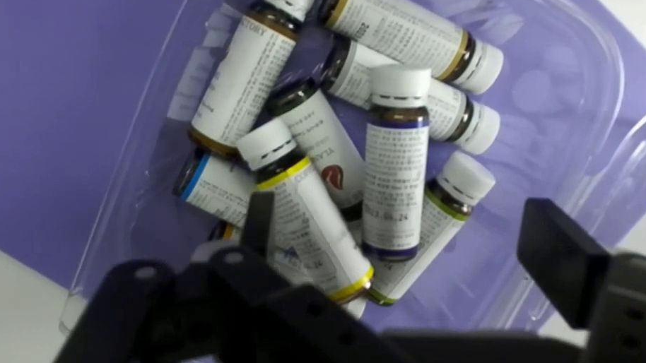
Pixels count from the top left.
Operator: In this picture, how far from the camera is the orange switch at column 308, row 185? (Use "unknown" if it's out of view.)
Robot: unknown
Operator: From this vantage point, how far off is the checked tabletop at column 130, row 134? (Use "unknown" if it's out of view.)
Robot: unknown
Operator: need distance the spot at pixel column 189, row 271 to the brown-banded bottle at column 247, row 79
(Use "unknown" if it's out of view.)
Robot: 10.1 centimeters
Operator: Give a pixel on a purple-banded bottle, and its distance along the optical axis in centimeters. (Use "unknown" if it's out of view.)
Robot: column 394, row 184, 20.6 centimeters
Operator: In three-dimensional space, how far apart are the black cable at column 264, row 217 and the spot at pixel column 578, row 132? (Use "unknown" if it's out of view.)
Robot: unknown
